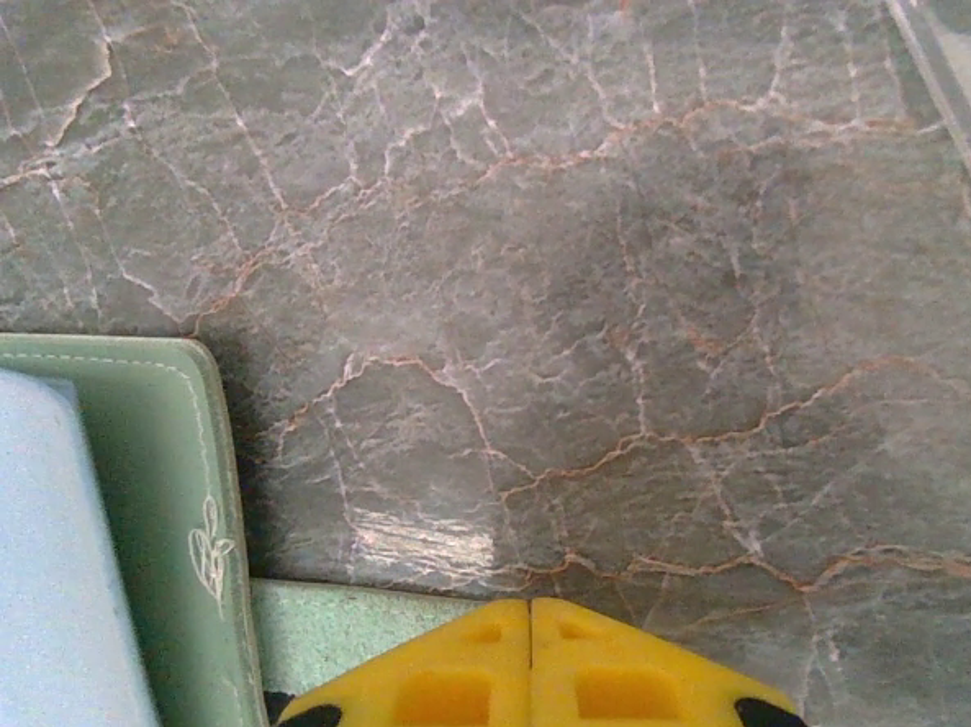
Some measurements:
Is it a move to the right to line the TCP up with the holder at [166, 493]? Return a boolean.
false
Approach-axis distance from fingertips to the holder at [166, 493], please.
1.7 centimeters
